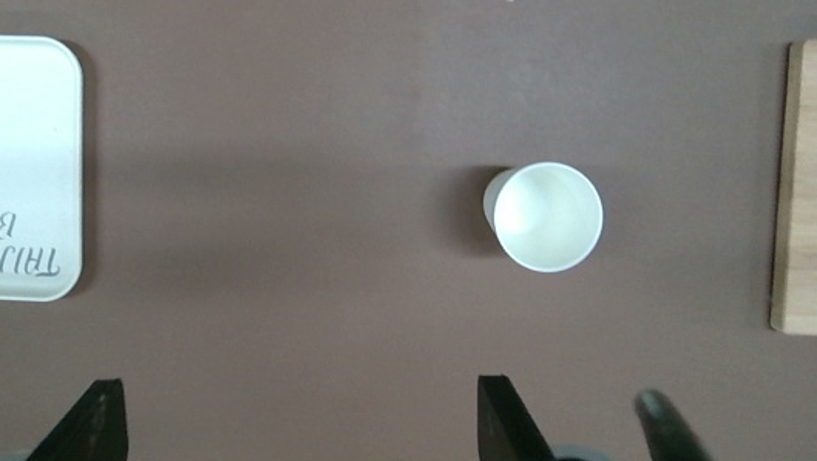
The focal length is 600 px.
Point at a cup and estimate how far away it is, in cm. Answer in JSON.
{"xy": [547, 218], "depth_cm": 48.5}
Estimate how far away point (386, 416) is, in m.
0.513
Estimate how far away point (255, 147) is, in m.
0.500
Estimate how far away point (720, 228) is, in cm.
49.4
